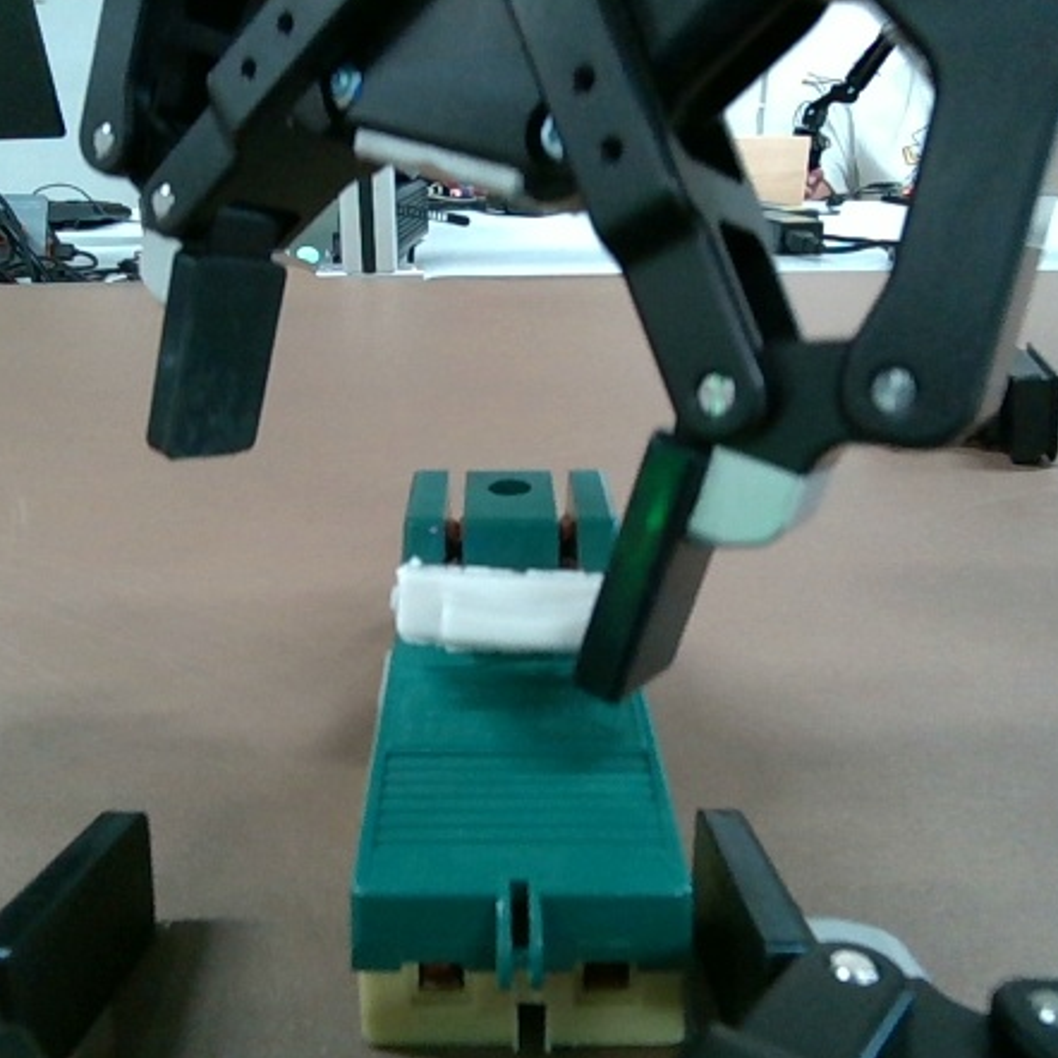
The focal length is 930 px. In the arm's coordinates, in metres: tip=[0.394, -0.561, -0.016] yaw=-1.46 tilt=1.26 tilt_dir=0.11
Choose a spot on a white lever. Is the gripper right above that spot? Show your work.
White lever: at (489, 611)
Spot straight below the gripper: (425, 863)
Gap right in the picture ≈ 0.012 m
Gap up in the picture ≈ 0.004 m
Picture right, in the arm's axes = (cos(yaw), sin(yaw)) = (cos(-1.46), sin(-1.46)) = (0.111, -0.994)
Picture up, in the arm's axes = (-sin(yaw), cos(yaw)) = (0.994, 0.111)
Move = gap right × picture right + gap up × picture up = 0.012 × (0.111, -0.994) + 0.004 × (0.994, 0.111) = (0.005, -0.011) m
Goal = tip + move = (0.394, -0.561) + (0.005, -0.011) = (0.399, -0.572) m
Length of the move = √(0.005² + (-0.011)²) = 0.012 m
Lined up (within 0.02 m)? 0.012 < 0.02, so yes
